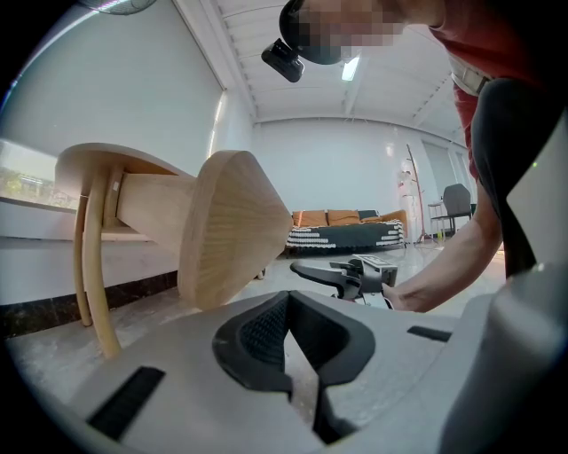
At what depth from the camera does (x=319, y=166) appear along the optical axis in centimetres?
232.7

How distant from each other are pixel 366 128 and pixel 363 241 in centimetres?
263.7

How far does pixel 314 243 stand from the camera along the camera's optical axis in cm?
141.3

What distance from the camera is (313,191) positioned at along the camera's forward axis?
232.8cm

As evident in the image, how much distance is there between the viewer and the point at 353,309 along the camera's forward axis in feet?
0.236

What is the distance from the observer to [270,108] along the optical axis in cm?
230.6

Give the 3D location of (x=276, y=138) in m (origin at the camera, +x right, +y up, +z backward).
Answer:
(-0.180, 1.725, -2.360)

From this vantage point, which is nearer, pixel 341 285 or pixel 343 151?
pixel 341 285

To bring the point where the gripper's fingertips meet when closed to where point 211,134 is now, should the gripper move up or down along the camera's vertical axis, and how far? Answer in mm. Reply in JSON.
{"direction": "up", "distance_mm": 1294}

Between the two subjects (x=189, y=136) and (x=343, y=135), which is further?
(x=343, y=135)

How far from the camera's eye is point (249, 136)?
2.387m

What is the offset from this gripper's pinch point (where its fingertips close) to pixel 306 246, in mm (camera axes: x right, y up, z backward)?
(220, -175, -1315)

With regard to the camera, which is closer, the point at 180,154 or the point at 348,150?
the point at 180,154

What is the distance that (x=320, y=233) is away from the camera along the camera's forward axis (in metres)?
1.405

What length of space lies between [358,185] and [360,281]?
2.591 metres

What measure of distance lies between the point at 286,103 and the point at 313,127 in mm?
811

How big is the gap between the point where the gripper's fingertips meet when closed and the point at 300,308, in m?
0.021

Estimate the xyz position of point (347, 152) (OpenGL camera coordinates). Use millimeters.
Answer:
(1208, 1430, -2286)

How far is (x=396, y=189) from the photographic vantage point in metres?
2.185

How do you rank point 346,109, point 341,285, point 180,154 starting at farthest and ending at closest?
point 346,109 > point 180,154 > point 341,285

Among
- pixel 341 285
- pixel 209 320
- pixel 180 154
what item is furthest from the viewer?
pixel 180 154

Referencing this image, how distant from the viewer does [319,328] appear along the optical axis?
0.235ft

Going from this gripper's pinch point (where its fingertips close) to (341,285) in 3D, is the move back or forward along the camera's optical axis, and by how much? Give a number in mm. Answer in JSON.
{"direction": "forward", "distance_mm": 73}

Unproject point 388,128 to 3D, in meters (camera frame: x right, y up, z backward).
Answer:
(2.355, 2.252, -2.198)

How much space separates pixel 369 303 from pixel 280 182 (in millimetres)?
2404

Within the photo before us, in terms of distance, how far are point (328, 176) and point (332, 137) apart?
0.855 metres

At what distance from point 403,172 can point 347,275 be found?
3.137 meters
